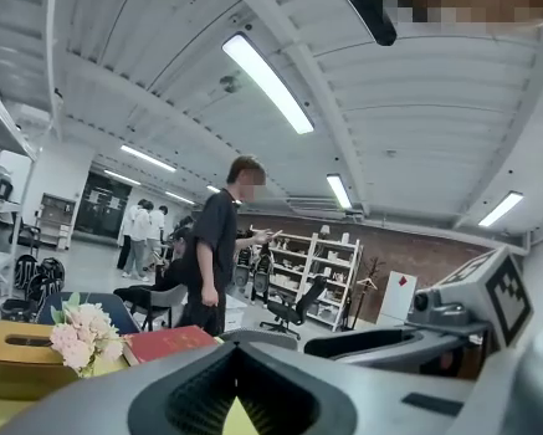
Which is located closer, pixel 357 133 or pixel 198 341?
pixel 198 341

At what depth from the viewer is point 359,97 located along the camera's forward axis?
1806mm

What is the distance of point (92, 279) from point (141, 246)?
3.660 feet

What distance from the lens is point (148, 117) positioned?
256.4 cm

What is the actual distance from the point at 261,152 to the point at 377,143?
1783 mm

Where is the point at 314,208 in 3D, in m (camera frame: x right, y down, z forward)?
(1.040, -0.231, 4.616)

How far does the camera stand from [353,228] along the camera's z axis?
450.4 centimetres

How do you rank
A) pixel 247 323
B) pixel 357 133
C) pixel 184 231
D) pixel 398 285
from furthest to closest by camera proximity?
pixel 398 285
pixel 247 323
pixel 357 133
pixel 184 231

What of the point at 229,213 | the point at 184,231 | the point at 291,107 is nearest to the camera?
the point at 229,213

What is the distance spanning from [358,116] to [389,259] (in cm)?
313.9

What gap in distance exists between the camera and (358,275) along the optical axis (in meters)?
4.051

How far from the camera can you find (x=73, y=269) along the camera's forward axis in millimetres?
2110

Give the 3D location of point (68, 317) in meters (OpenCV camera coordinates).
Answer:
(-0.296, 0.140, 0.151)

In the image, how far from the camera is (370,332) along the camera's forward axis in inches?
6.67

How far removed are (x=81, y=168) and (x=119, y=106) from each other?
8.498ft

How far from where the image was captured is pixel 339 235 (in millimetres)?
4581

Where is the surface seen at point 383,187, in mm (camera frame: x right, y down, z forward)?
(2023, -587, 3341)

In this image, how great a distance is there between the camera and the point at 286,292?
439.4cm

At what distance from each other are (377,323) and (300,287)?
1.773 metres

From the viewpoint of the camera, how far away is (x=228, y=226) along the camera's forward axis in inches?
41.34

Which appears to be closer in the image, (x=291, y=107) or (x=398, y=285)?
(x=291, y=107)

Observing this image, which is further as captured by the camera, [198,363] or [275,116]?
[275,116]

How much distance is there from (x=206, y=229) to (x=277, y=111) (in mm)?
1984
